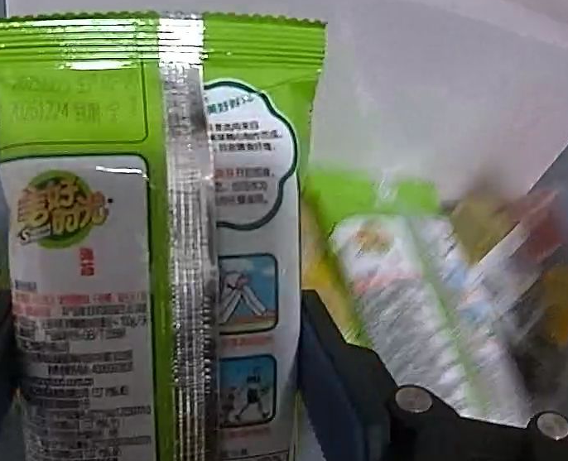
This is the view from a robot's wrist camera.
| range to the spot at (539, 443) | 7.5 cm |
| range to the spot at (278, 167) | 10.4 cm |
| range to the spot at (56, 55) | 8.8 cm |
| range to the spot at (331, 338) | 9.9 cm |
| range to the spot at (558, 232) | 26.9 cm |
| range to the spot at (536, 108) | 22.2 cm |
| depth to the spot at (337, 37) | 16.4 cm |
